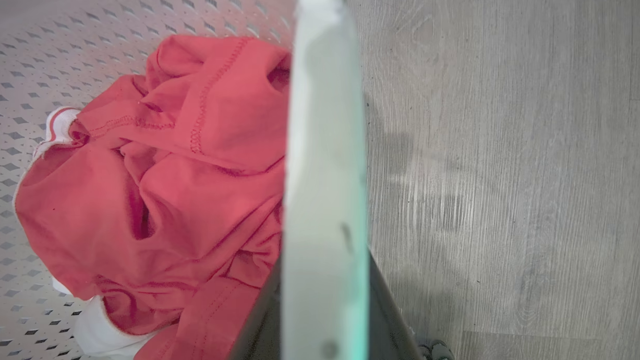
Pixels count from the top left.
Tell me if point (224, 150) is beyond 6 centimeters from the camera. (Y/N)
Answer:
Y
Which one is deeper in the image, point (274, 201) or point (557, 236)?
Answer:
point (557, 236)
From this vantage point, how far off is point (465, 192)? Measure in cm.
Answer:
32.5 centimeters
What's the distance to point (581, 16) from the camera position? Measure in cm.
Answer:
29.9 centimeters
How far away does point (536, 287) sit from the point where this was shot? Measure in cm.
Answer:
31.3 centimeters
